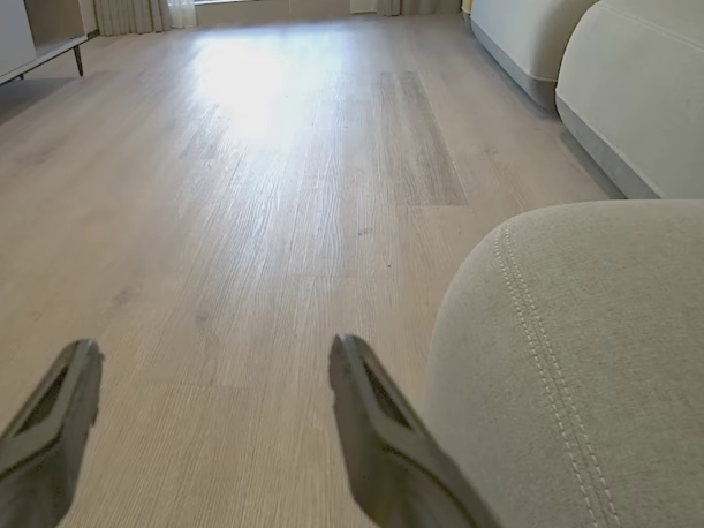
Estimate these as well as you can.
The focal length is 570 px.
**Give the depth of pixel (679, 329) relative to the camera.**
33.8cm

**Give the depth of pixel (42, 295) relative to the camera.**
95.4cm

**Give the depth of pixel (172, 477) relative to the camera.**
65.1cm

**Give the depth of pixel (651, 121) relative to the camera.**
110.0cm

